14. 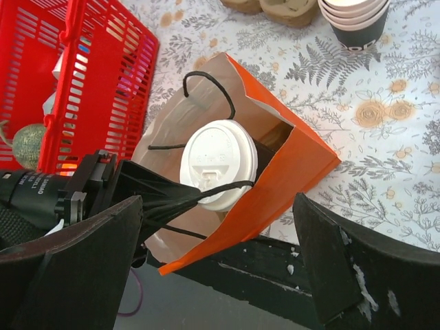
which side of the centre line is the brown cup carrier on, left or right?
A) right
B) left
A
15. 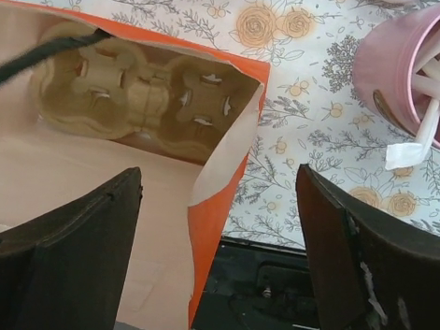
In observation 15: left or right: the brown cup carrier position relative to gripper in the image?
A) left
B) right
A
